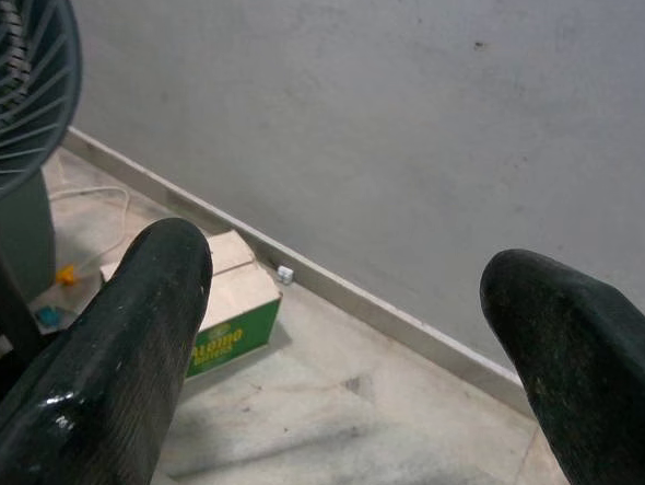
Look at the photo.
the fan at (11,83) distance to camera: 31.4 centimeters
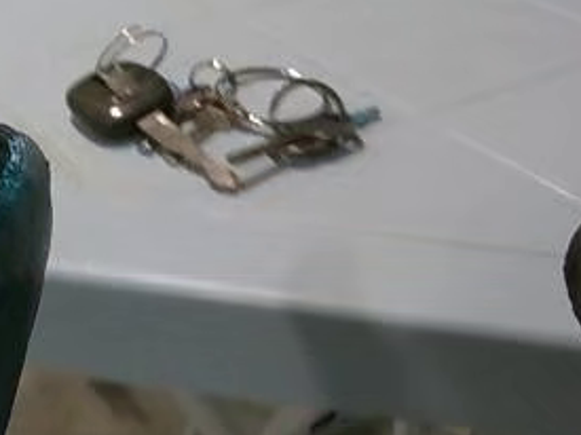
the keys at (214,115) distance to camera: 29.9 centimeters
